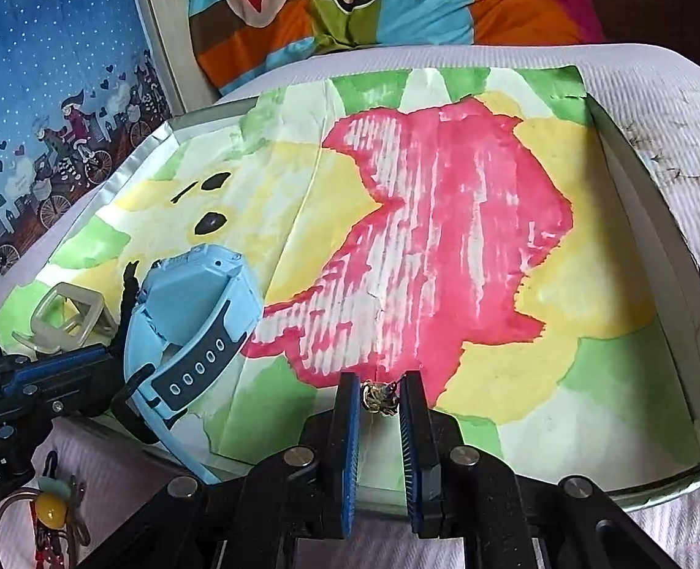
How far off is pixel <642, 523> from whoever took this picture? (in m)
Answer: 0.077 m.
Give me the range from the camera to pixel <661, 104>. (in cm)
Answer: 17.8 cm.
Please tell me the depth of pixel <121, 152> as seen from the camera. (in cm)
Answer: 87.4 cm.
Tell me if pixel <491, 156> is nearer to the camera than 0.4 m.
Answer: Yes.
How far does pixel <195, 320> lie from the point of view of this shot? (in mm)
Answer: 146 mm.
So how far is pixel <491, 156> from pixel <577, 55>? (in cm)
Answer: 17.9 cm.
